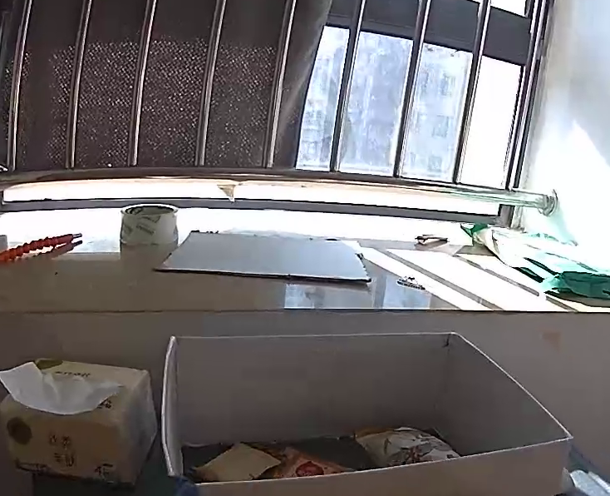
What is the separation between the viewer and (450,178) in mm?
1009

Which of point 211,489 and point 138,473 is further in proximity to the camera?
point 138,473

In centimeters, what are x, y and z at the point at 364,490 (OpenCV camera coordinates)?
(3.3, 14.7, 28.7)

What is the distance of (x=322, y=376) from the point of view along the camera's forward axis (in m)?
0.484

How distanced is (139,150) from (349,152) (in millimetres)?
397

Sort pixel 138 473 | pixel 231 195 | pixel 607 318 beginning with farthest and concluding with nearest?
1. pixel 231 195
2. pixel 607 318
3. pixel 138 473

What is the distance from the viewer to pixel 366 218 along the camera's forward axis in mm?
1067

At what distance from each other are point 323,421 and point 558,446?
245 mm

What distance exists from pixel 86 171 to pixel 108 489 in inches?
25.21

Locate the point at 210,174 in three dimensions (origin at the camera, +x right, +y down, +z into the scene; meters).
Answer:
(-0.176, -0.137, 0.929)

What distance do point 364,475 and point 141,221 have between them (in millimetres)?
582

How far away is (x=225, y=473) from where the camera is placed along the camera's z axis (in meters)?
0.420

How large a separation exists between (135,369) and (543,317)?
49.1 centimetres

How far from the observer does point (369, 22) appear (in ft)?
3.015

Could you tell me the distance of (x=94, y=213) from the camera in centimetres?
96.1

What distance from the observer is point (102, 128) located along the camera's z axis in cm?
88.4

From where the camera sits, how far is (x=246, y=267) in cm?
66.6

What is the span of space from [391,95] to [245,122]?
281 mm

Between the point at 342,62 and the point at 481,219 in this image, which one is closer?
the point at 342,62

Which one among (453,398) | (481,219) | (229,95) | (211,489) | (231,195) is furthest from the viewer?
(481,219)

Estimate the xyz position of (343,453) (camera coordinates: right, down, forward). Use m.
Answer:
(0.034, 0.201, 0.475)

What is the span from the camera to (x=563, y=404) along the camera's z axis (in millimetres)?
649

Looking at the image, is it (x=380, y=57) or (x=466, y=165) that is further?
(x=466, y=165)
